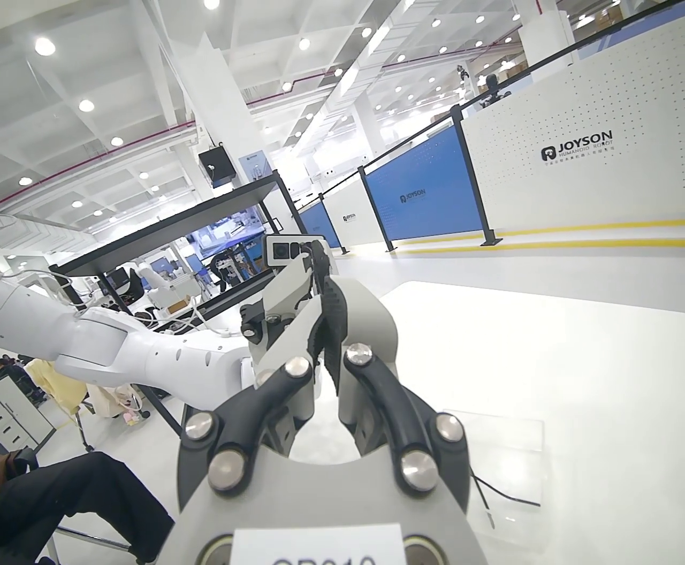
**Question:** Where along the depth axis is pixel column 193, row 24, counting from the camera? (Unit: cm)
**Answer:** 238.3

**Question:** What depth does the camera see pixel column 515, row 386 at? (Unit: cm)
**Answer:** 30.4

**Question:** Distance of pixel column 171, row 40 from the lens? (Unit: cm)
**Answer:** 232.3

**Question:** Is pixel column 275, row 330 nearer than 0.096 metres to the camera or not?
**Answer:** No.

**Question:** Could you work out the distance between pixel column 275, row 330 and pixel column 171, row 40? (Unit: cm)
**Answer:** 350.6

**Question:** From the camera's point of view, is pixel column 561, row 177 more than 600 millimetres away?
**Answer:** Yes.

